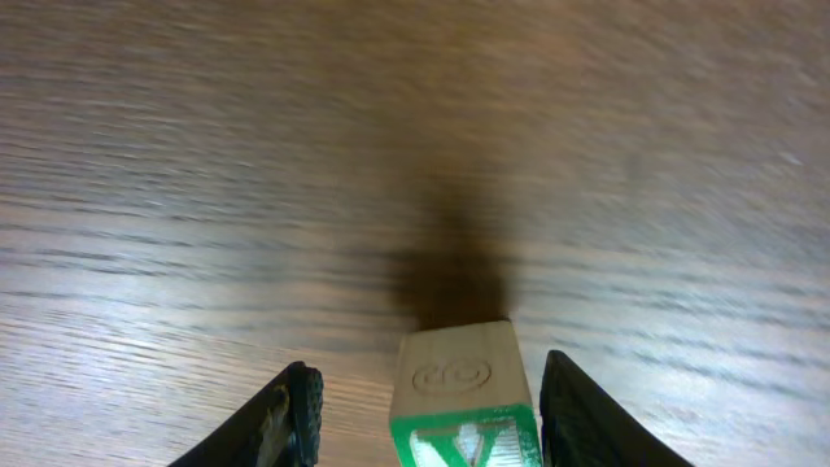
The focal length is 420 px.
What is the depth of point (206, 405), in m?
0.130
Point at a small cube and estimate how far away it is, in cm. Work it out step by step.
Position in the image: (462, 420)
Edges: (391, 408), (528, 392)
Size in the image = √((528 − 391)² + (408 − 392)²) = 138 px
Actual size ≈ 2.8 cm
Distance from the camera = focal length × actual size / size in the image = 420 × 2.8 / 138 = 8.5 cm
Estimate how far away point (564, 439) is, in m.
0.080
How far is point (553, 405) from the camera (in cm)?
8.6
